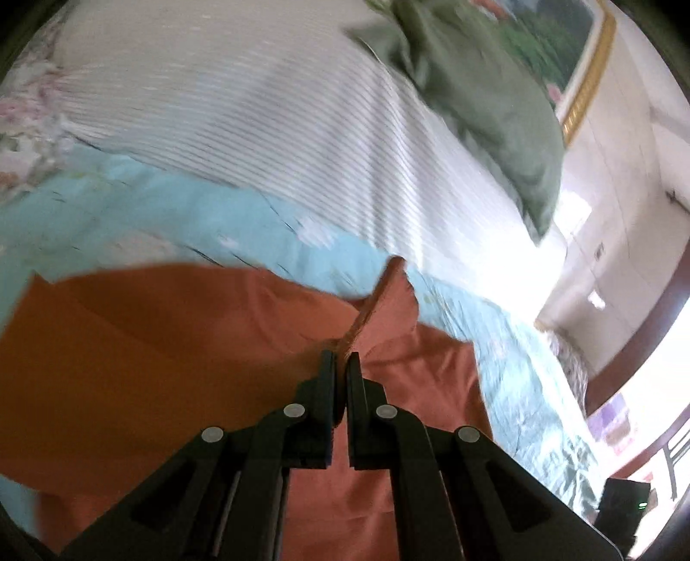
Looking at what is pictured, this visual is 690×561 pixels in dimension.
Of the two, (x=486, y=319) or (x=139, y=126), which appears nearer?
(x=139, y=126)

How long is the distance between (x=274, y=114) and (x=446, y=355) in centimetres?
40.9

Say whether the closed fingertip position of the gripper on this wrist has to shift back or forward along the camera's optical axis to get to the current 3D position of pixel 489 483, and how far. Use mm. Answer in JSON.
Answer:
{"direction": "back", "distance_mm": 85}

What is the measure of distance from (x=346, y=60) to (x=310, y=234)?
0.258 metres

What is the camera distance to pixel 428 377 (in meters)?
0.315

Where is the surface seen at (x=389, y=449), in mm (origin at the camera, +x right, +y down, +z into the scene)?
(15, 47, 68)

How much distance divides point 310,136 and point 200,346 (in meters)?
0.302

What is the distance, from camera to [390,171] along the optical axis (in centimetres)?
38.3

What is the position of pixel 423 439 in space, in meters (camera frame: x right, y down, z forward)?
(0.024, 0.043, 0.065)

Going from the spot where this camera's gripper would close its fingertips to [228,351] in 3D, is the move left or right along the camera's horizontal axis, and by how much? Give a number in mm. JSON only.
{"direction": "left", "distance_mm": 94}

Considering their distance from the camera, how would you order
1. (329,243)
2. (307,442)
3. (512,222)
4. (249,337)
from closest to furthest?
(307,442) < (249,337) < (329,243) < (512,222)

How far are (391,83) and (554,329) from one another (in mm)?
1673

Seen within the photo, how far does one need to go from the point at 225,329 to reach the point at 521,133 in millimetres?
555

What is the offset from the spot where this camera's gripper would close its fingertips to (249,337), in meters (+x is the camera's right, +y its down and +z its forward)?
(-0.081, 0.009, 0.099)

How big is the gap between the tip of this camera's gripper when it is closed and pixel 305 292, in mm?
173

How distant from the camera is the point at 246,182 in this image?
1.165ft

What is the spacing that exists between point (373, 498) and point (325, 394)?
0.589ft

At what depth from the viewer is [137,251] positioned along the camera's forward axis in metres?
0.218

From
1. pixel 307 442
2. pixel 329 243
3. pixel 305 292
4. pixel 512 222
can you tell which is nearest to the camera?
pixel 307 442

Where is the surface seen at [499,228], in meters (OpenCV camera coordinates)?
(0.359, -0.138, 0.509)

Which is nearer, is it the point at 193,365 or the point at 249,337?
the point at 193,365

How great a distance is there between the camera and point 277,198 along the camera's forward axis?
0.378m

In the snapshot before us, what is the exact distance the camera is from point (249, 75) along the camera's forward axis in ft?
0.828

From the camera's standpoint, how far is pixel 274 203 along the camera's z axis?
368mm

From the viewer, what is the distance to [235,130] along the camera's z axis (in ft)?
0.994

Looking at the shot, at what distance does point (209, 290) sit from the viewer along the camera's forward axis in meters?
0.231
